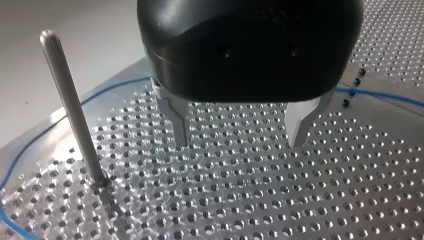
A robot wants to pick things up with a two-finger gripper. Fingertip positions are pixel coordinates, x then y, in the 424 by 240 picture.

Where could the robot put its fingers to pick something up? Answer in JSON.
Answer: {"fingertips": [[35, 81], [86, 69]]}

